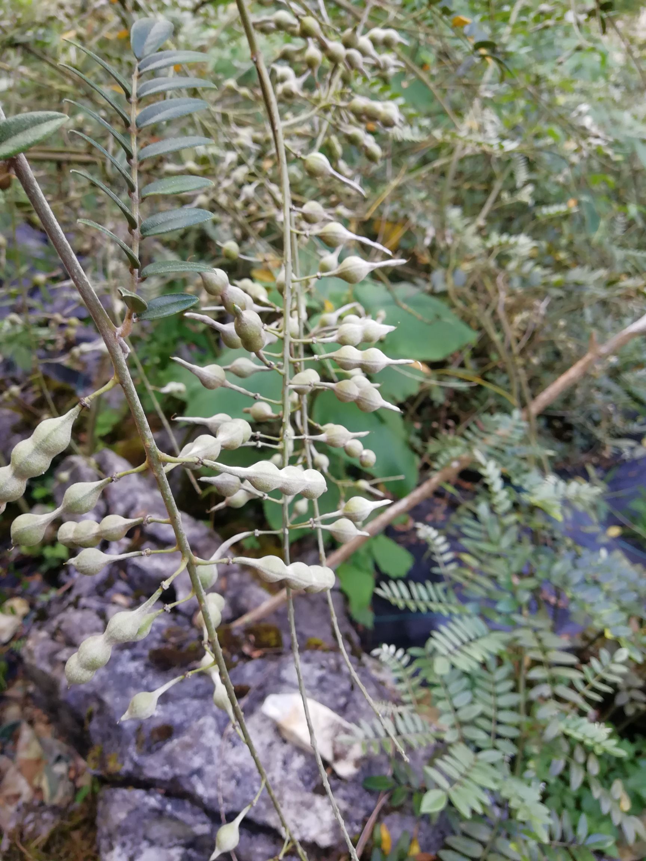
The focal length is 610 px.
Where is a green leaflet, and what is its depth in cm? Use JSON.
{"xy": [172, 85], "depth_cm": 19.8}
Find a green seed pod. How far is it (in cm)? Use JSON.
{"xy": [205, 374], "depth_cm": 21.1}
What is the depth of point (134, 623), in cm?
17.3
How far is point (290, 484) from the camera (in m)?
0.173
